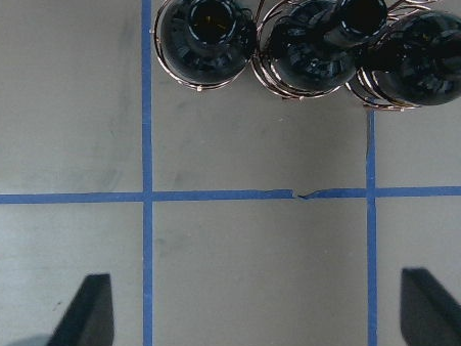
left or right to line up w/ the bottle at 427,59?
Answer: Right, as far as I can tell.
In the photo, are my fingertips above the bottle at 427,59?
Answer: No.
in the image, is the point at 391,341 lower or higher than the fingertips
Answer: The point at 391,341 is lower in the image.
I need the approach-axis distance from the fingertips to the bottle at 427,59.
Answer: Around 0.176 m to go.
